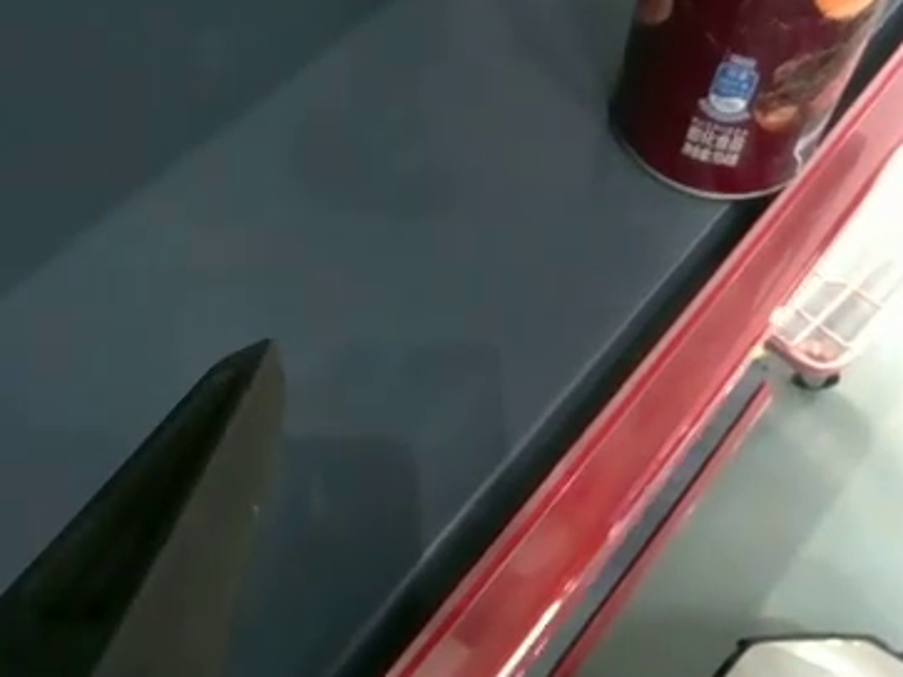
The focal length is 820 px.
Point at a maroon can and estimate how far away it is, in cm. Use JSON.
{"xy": [757, 13], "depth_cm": 19.6}
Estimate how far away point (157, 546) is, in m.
0.09
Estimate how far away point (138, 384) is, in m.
0.22
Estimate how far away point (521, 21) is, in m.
0.28
